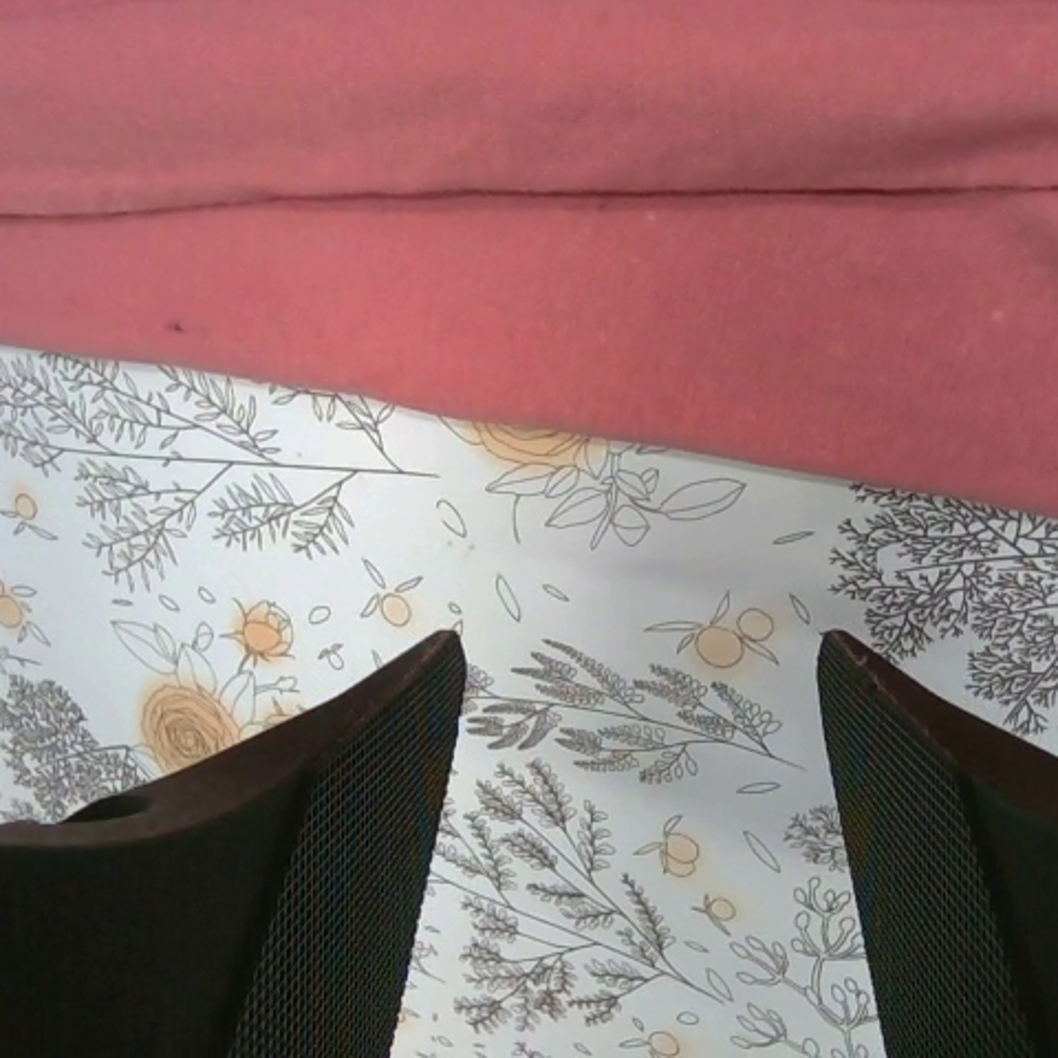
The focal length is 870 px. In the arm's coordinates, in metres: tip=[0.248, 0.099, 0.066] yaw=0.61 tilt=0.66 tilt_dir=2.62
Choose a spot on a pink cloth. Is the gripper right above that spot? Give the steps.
Pink cloth: pixel (1001, 252)
Where the gripper would land: (717, 556)
Offset right in the image ≈ 0.054 m
Offset up in the image ≈ 0.066 m
Image right, in the arm's axes = (cos(yaw), sin(yaw)) = (cos(0.61), sin(0.61)) = (0.820, 0.573)
Image up, in the arm's axes = (-sin(yaw), cos(yaw)) = (-0.573, 0.820)
Move = offset right · image right + offset up · image up = 0.054 · (0.820, 0.573) + 0.066 · (-0.573, 0.820) = (0.006, 0.085) m
Goal = tip + move = (0.248, 0.099) + (0.006, 0.085) = (0.254, 0.184) m
Length of the move = √(0.006² + 0.085²) = 0.085 m
Lined up (within 0.02 m)? 0.085 ≥ 0.02, so no
